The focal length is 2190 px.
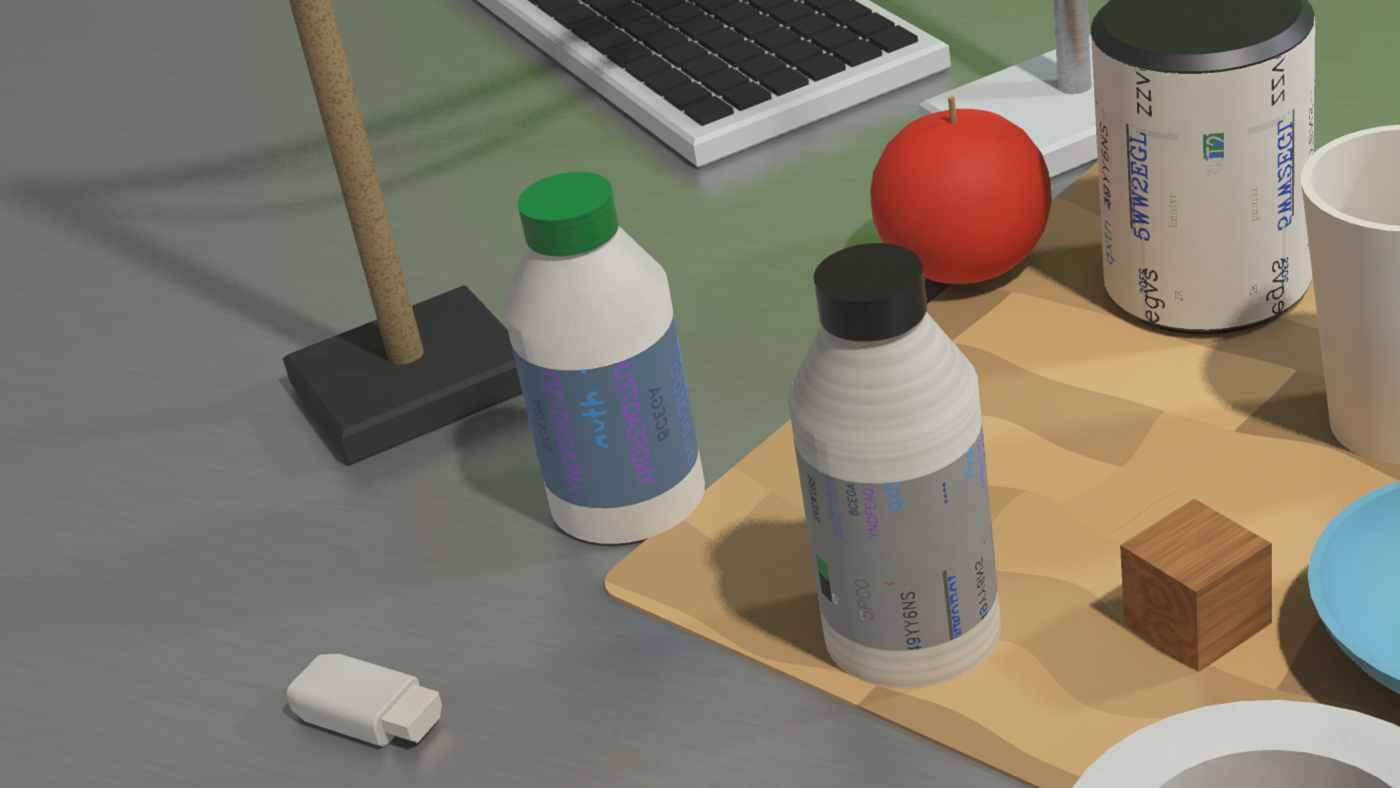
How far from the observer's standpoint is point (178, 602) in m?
0.74

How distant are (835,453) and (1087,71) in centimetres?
35.6

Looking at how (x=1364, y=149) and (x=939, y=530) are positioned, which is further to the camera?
(x=1364, y=149)

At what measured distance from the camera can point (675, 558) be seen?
71.6cm

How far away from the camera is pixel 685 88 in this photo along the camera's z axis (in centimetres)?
96.2

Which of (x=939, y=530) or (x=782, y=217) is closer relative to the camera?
(x=939, y=530)

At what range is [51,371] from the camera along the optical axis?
0.88 metres

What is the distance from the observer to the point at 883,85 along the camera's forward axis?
96.2cm

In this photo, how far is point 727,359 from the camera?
0.81 metres

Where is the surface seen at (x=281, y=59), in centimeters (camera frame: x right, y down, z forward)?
(-20.9, -16.7, 109.4)

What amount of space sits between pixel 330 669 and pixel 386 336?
16.8 centimetres

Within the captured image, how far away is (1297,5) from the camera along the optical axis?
0.73m

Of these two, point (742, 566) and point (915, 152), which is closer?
point (742, 566)

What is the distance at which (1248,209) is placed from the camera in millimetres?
742

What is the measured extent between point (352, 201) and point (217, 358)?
126 mm

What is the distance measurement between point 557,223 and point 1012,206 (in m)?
0.20

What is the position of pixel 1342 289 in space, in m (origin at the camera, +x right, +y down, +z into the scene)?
(0.196, -0.032, 0.669)
